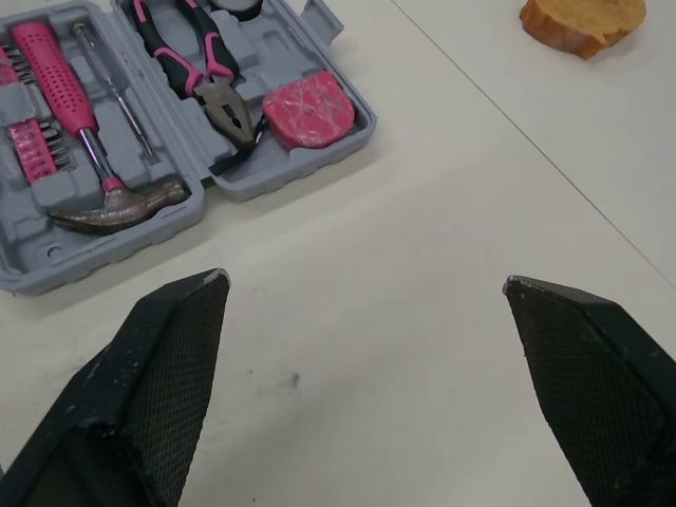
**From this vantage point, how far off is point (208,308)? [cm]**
8.7 cm

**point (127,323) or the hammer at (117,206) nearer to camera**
point (127,323)

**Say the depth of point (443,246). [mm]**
273 mm

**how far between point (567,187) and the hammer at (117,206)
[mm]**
310 mm

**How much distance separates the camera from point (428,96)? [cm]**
32.6 cm

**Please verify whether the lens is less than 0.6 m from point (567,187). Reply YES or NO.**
YES

